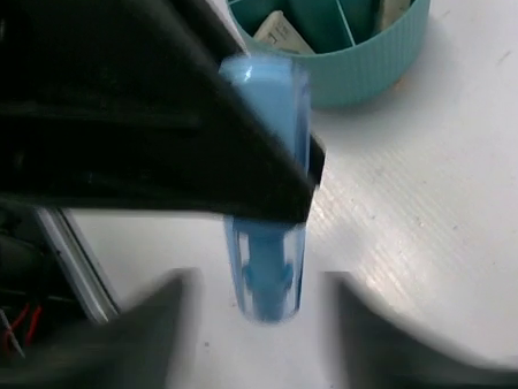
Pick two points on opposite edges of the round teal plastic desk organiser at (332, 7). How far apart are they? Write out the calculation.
Physical size ≈ 13.5 cm
Edges: (238, 29), (424, 29)
Apparent size = 424 - 238 = 186 px
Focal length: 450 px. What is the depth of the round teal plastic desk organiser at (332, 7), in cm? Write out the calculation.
Distance = focal length · physical size / apparent size = 450 · 13.5 / 186 = 32.7 cm
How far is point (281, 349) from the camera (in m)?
0.35
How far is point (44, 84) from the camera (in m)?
0.10
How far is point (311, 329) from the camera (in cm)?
34.6
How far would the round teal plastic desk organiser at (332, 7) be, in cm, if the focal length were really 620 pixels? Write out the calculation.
Distance = focal length · physical size / apparent size = 620 · 13.5 / 186 = 45.0 cm
